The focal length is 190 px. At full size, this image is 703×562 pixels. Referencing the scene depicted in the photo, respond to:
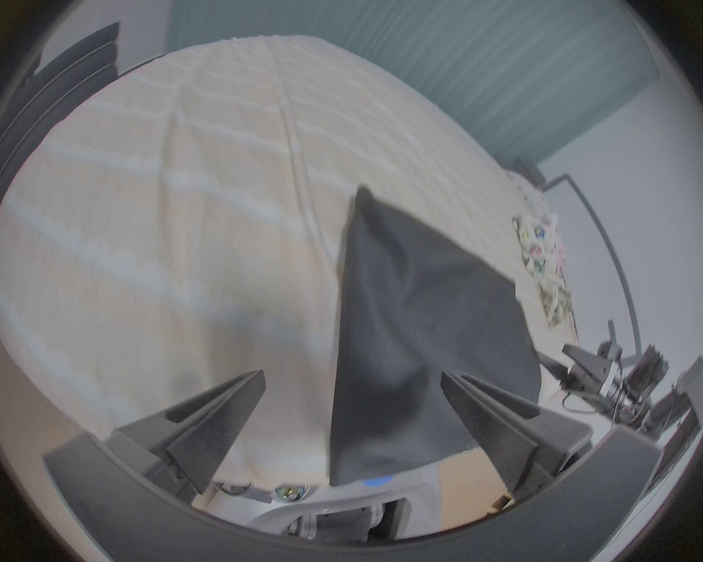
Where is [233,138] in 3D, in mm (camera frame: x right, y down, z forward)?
(-104, -126, 129)

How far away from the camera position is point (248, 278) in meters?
0.10

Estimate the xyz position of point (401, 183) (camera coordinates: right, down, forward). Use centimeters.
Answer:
(6.3, -12.3, 22.2)

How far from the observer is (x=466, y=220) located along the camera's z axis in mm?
288

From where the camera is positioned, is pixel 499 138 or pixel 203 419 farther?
pixel 499 138

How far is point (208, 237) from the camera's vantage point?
0.326 feet

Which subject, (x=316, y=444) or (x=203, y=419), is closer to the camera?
(x=203, y=419)

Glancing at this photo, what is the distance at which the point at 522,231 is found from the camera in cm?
46.8

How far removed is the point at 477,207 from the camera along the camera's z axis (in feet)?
1.15

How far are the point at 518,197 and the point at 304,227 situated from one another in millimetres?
1430

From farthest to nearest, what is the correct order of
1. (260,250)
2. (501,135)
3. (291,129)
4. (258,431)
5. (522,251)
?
(501,135)
(522,251)
(291,129)
(260,250)
(258,431)

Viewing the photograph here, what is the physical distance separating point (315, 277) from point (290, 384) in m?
0.07

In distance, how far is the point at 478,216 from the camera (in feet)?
1.08

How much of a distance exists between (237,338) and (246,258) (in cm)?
4.7

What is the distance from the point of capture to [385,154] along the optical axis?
0.23 m

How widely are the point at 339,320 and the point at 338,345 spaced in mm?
16

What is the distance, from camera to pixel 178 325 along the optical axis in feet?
0.26

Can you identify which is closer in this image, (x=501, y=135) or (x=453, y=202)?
(x=453, y=202)

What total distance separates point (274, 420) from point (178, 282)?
0.09m

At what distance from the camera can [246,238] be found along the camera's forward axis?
111 mm

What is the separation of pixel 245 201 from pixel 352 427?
0.542 ft

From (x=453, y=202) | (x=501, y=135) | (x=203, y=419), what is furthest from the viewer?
(x=501, y=135)

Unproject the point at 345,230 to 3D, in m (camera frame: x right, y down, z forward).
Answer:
(-0.005, -0.040, 0.151)
